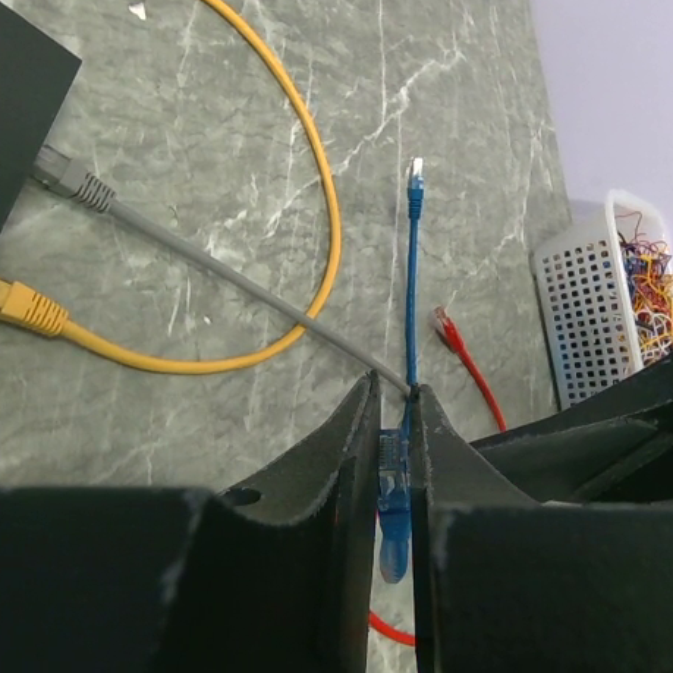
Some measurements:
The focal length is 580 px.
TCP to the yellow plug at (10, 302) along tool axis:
5.3 cm
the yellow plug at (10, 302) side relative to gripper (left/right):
left
